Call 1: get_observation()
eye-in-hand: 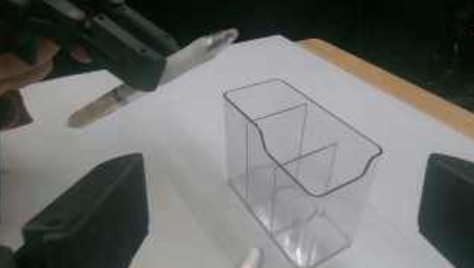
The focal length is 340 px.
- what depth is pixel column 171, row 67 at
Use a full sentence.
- In camera coordinates, pixel column 171, row 67 has a depth of 7.0 inches.
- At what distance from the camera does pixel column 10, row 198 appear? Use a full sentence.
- Judging by eye, pixel column 10, row 198 is 12.9 inches from the camera.
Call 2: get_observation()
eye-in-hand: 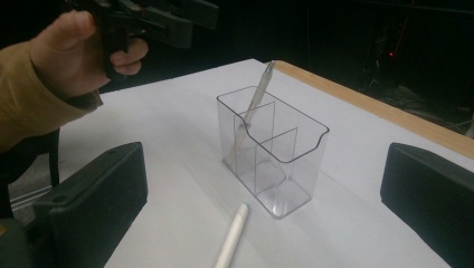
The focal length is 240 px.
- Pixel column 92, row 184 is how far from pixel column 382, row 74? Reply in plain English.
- Straight-line distance, pixel column 382, row 74 to pixel column 92, row 184: 88.1 inches.
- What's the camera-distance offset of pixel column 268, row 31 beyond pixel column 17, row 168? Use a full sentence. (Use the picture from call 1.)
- From the viewpoint, pixel column 268, row 31 is farther than pixel column 17, row 168 by approximately 33.4 inches.
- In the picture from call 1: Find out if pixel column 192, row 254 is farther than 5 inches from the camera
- yes
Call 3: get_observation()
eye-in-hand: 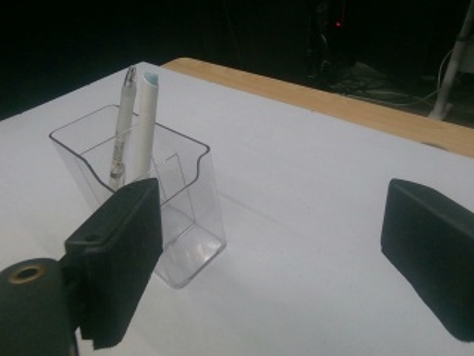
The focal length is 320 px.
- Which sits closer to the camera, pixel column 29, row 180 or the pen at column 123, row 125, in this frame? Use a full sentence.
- Of the pen at column 123, row 125 and pixel column 29, row 180, the one nearer the lens is the pen at column 123, row 125.
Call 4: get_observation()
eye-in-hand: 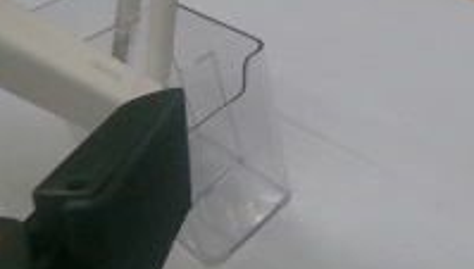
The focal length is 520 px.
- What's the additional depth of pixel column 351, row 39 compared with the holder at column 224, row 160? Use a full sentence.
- The difference in camera distance, pixel column 351, row 39 minus the holder at column 224, row 160, is 6.1 inches.
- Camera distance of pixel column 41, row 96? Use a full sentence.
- Judging by eye, pixel column 41, row 96 is 6.7 inches from the camera.
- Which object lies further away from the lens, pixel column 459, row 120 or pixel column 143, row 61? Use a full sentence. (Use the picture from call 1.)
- Seen from the camera, of pixel column 459, row 120 and pixel column 143, row 61 the further one is pixel column 459, row 120.
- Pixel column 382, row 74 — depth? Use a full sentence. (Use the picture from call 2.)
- Judging by eye, pixel column 382, row 74 is 74.8 inches from the camera.
